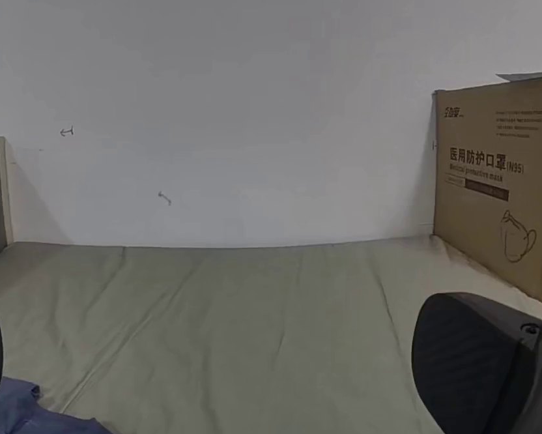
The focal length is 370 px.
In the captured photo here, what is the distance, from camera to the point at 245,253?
46.02 inches

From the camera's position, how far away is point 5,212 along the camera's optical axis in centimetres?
107.5

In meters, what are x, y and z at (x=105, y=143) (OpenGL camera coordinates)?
(-0.539, 0.225, -1.107)

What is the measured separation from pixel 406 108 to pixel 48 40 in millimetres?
1261

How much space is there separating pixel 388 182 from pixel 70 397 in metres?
1.105

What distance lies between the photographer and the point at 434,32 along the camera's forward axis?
3.689 feet

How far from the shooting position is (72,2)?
96.8 cm

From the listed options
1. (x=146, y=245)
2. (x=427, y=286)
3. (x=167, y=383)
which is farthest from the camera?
(x=146, y=245)

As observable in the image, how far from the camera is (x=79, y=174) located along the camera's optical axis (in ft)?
3.681

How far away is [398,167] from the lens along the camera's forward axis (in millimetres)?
1236

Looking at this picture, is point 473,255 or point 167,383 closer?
point 167,383

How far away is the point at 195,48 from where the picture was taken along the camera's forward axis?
106.3cm

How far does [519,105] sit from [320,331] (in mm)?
699

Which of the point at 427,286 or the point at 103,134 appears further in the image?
the point at 103,134

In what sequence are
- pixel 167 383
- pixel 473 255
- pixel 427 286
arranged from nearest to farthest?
pixel 167 383 → pixel 427 286 → pixel 473 255

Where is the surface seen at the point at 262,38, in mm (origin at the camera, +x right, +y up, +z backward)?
(-16, 558, -1077)

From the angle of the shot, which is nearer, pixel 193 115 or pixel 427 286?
pixel 427 286

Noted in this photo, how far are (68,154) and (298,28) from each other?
878mm

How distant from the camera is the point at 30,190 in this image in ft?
3.658

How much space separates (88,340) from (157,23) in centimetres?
95.0

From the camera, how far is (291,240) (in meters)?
1.254

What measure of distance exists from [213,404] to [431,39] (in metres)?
1.248

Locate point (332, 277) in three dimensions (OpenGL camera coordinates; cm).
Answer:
(16.2, -16.3, -97.6)
